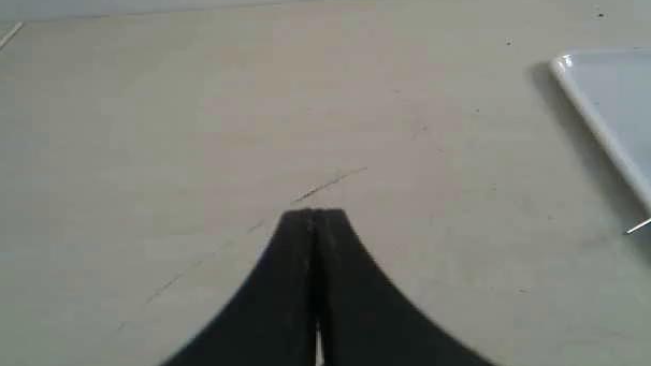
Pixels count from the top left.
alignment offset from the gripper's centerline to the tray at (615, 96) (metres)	right: 0.257 and down: 0.075
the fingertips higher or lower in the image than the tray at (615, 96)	lower
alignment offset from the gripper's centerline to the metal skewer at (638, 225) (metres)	right: 0.206 and down: 0.114
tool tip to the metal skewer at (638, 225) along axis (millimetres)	186
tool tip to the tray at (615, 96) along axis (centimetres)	32.1
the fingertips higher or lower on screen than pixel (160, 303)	higher
